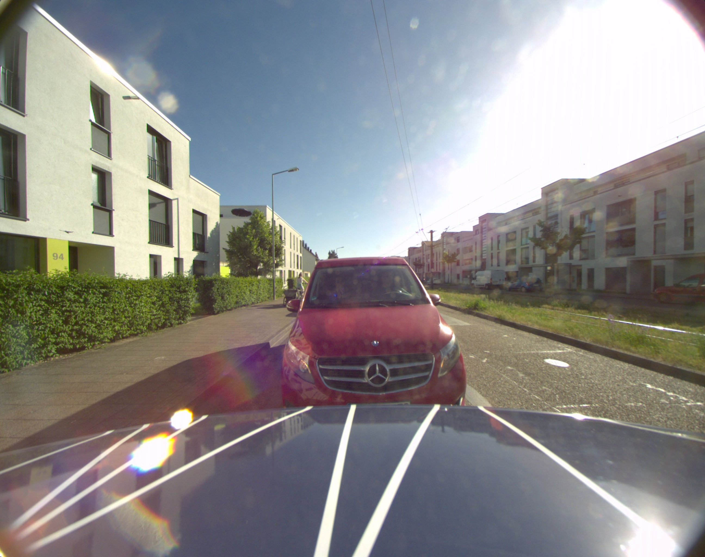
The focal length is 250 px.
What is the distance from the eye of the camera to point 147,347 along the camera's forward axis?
5.68 metres

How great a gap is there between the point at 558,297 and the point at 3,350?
1035 inches

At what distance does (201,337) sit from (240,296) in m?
5.30

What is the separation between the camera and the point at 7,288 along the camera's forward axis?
3803 mm

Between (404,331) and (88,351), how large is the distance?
641 centimetres

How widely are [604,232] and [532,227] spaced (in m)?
10.1

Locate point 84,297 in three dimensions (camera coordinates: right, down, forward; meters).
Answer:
(-5.24, 0.33, 4.81)

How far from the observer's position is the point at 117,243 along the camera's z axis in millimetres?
9414

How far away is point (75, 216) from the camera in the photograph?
7.93 m

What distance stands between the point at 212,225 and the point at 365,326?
1642 centimetres

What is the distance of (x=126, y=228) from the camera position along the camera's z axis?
9766mm

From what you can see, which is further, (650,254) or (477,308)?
(650,254)

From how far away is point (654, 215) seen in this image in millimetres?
20772

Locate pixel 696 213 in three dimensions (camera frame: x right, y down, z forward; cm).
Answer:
(2516, -497, 1819)

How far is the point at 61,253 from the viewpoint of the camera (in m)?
7.55

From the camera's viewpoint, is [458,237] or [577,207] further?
[458,237]

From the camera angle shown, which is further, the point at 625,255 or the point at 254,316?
the point at 625,255

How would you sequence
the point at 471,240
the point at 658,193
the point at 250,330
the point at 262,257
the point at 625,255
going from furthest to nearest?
the point at 471,240 > the point at 625,255 > the point at 658,193 > the point at 262,257 > the point at 250,330

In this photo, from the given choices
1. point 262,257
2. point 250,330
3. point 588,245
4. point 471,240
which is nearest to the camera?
point 250,330

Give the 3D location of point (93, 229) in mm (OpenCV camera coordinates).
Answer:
(-9021, -1809, 8594)

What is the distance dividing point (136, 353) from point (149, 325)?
4.55 feet

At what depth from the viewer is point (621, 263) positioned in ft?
76.2

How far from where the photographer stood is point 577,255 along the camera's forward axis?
2770 centimetres
